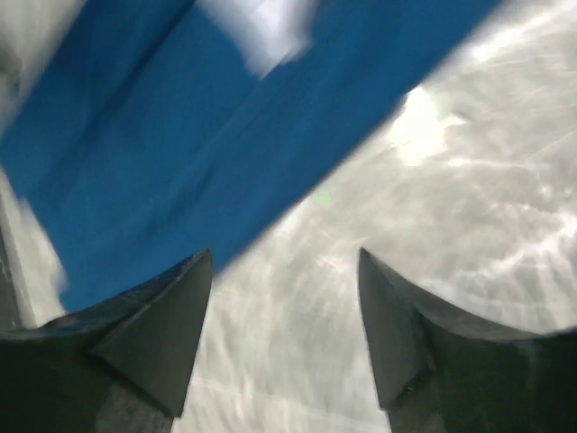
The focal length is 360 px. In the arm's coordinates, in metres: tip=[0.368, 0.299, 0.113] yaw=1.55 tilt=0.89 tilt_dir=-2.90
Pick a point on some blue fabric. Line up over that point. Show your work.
Blue fabric: at (149, 152)
Spot straight below the gripper: (332, 239)
Gap right in the image ≈ -0.148 m
Gap up in the image ≈ 0.064 m
Image right, in the arm's axes = (cos(yaw), sin(yaw)) = (cos(1.55), sin(1.55)) = (0.021, 1.000)
Image up, in the arm's axes = (-sin(yaw), cos(yaw)) = (-1.000, 0.021)
Move = gap right × image right + gap up × image up = -0.148 × (0.021, 1.000) + 0.064 × (-1.000, 0.021) = (-0.067, -0.147) m
Target = tip + move = (0.368, 0.299) + (-0.067, -0.147) = (0.301, 0.152) m
Length of the move = √((-0.067)² + (-0.147)²) = 0.162 m
Lined up to begin with (within 0.02 m)? 0.162 ≥ 0.02, so no
